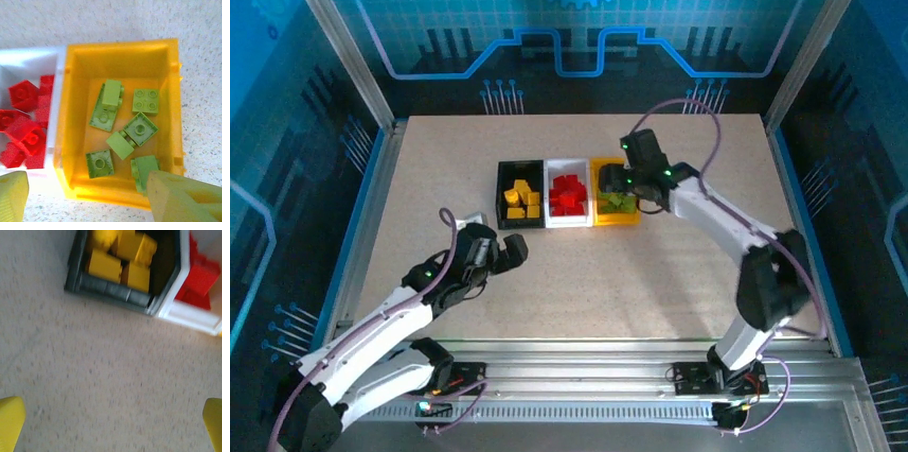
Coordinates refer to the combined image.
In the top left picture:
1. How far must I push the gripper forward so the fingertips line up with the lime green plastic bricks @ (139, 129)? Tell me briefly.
Around 0.127 m forward.
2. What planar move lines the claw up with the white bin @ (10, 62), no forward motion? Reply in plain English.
0.105 m left and 0.025 m up to line up with the white bin @ (10, 62).
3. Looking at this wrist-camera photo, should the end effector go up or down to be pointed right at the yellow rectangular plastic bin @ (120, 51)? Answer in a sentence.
Shift up, then it points at the yellow rectangular plastic bin @ (120, 51).
